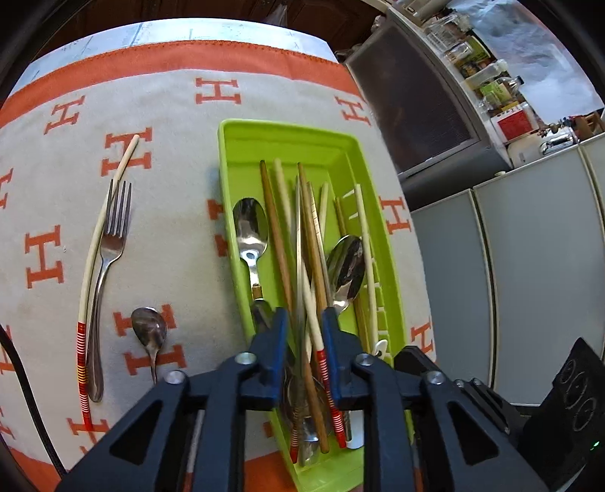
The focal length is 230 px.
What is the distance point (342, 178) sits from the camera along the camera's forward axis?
0.659 ft

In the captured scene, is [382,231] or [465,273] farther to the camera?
[465,273]

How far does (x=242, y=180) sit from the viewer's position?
17.5 centimetres

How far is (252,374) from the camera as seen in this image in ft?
0.24

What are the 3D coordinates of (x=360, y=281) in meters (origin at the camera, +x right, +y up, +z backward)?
(0.048, -0.020, -0.185)

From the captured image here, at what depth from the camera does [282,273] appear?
0.17 meters

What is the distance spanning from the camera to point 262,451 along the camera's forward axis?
14.1 centimetres

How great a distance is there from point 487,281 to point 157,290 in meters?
0.60

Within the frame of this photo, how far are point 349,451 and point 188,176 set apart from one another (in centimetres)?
28.7

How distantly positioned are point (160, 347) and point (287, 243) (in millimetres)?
123

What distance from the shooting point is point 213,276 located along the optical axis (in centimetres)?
15.6

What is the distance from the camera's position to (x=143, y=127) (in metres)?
0.14

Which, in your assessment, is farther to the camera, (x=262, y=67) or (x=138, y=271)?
(x=262, y=67)

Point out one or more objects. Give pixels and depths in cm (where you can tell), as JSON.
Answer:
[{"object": "black cable", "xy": [23, 379]}, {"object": "small spoon", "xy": [149, 333], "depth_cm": 12.2}, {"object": "fork", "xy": [114, 242], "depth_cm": 12.5}, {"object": "thin metal chopstick", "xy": [299, 227], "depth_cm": 17.1}, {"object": "H-patterned cloth", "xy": [170, 170], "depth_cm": 15.2}, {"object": "green utensil tray", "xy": [287, 129], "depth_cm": 15.4}]

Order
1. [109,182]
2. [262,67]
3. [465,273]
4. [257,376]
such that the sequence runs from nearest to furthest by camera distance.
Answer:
[257,376] → [109,182] → [262,67] → [465,273]

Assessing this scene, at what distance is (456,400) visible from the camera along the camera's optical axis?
5.2 cm

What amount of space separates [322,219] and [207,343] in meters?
0.13

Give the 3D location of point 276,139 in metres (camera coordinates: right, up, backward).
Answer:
(-0.019, 0.089, -0.160)
